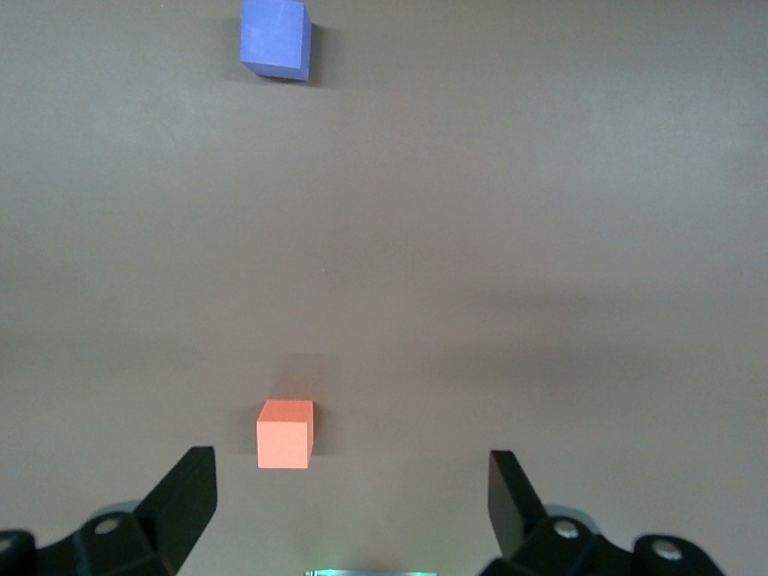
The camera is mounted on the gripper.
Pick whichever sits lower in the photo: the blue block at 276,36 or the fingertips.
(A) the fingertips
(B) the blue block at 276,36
(A) the fingertips
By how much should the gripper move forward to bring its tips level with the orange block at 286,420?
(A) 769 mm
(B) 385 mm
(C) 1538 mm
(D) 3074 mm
(B) 385 mm
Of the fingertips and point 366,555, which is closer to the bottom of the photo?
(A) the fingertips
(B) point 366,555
(B) point 366,555
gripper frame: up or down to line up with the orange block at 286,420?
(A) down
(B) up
(A) down
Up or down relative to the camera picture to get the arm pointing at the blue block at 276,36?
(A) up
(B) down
(A) up
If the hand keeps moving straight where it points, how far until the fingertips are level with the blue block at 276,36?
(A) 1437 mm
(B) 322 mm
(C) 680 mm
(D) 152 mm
(B) 322 mm
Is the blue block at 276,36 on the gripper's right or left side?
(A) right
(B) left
(B) left
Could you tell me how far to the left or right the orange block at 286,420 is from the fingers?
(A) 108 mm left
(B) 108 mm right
(A) 108 mm left
